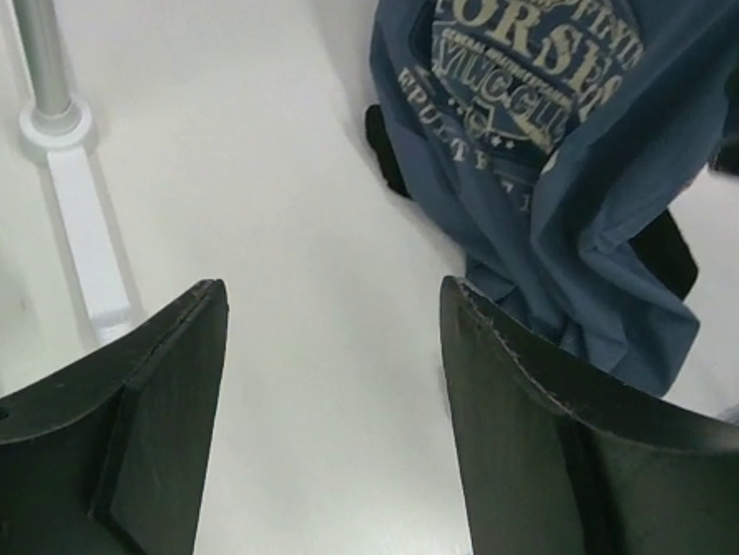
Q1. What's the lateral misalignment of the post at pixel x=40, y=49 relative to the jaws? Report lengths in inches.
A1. 7.5 in to the left

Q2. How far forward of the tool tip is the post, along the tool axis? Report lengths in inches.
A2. 10.6 in

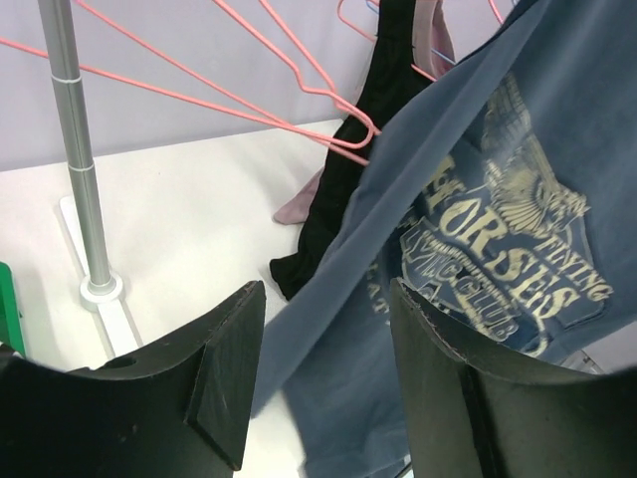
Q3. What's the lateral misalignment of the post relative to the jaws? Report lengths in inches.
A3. 9.5 in to the left

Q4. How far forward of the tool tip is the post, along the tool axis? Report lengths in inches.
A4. 8.6 in

